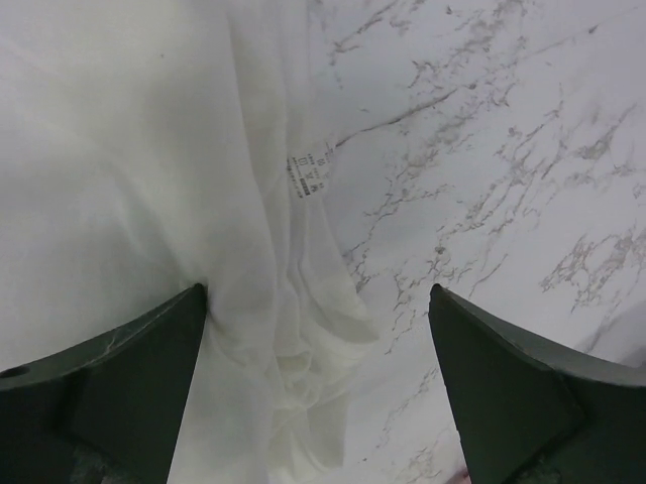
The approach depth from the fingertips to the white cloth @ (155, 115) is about 1.7 inches.
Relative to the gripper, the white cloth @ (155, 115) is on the left.
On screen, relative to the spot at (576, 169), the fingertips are lower.
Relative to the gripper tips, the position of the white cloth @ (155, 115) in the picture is higher.
